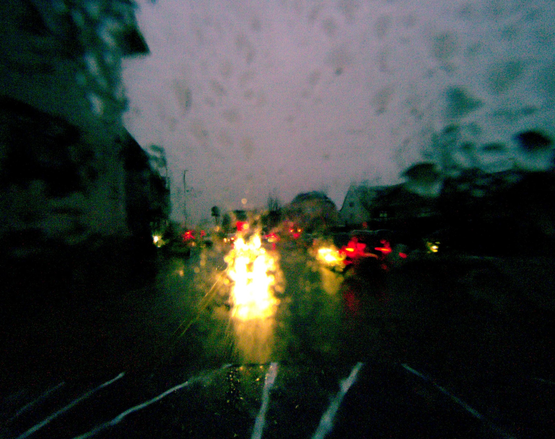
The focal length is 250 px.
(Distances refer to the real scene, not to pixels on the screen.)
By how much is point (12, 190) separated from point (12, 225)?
0.60 m

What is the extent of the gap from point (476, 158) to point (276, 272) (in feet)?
28.0

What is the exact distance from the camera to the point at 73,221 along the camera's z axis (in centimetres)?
501

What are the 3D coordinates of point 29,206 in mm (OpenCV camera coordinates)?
(-4150, -203, 4249)

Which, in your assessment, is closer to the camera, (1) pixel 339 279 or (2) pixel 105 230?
(2) pixel 105 230

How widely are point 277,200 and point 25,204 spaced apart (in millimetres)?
34021

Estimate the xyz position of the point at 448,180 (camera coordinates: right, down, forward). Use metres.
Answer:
(6.66, -1.49, 10.05)

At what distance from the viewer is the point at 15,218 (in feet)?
13.2

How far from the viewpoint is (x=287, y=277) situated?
9.39 meters

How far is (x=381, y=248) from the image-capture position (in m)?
8.39

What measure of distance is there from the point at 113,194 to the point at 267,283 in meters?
5.21

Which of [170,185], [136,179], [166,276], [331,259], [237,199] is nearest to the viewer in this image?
[166,276]

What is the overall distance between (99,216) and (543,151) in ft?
154

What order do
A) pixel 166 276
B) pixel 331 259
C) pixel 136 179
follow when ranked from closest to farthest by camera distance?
pixel 166 276, pixel 331 259, pixel 136 179

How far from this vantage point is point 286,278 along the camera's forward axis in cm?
926

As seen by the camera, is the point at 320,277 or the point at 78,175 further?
the point at 320,277

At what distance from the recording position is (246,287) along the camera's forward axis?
8.05 meters

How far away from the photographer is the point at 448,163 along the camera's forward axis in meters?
10.1

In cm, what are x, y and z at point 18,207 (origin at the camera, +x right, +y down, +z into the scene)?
(-416, -18, 408)

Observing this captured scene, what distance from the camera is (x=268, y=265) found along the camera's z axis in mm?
13413

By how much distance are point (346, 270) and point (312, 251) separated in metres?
14.0

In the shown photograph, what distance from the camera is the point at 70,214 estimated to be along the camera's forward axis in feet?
16.3

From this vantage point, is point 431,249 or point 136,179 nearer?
point 431,249
